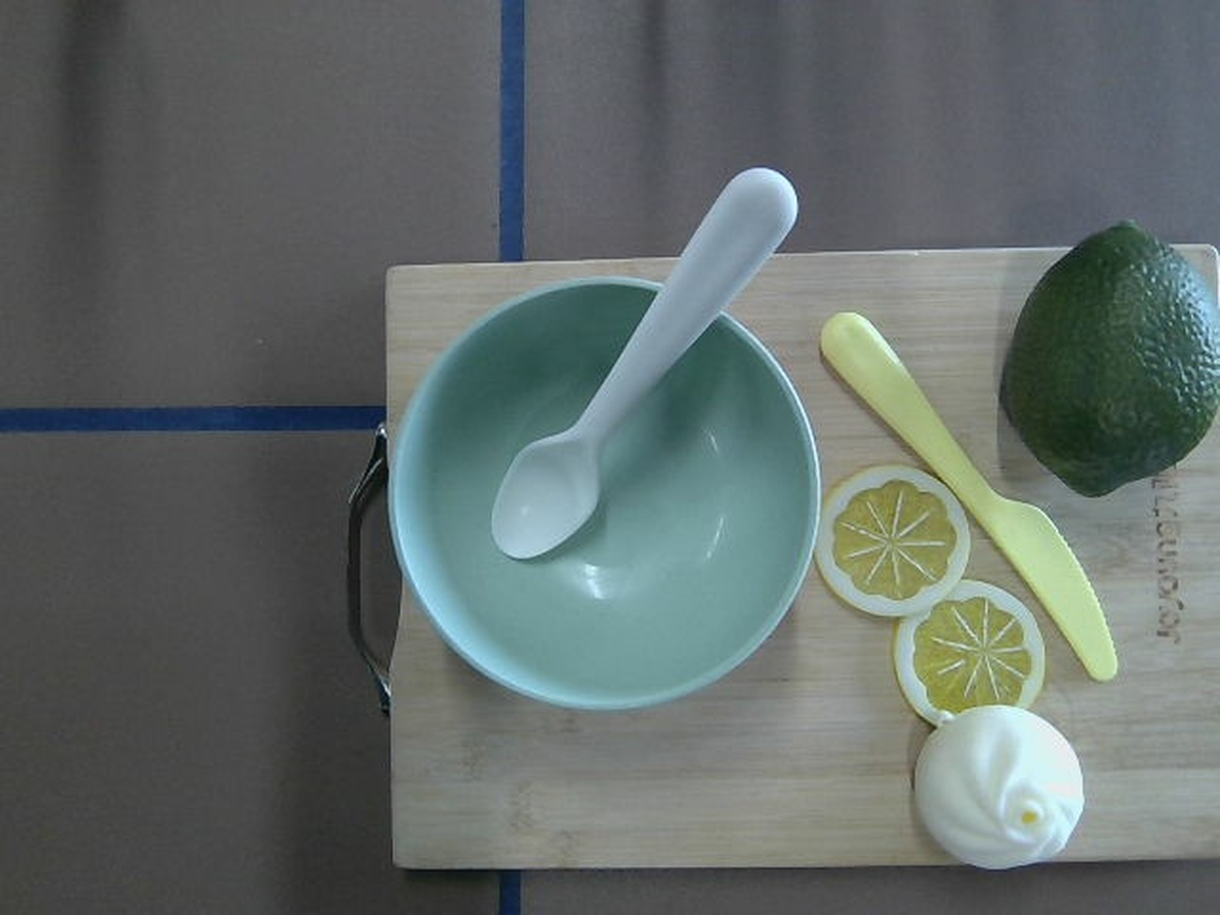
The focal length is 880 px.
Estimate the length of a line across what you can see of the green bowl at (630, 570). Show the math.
Actual size ≈ 13.5 cm
Opposite edges: (604, 279), (604, 710)
Size in the image = 710 − 279 = 431 px
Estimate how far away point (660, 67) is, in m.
0.367
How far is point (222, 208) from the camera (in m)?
0.372
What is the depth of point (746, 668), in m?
0.345
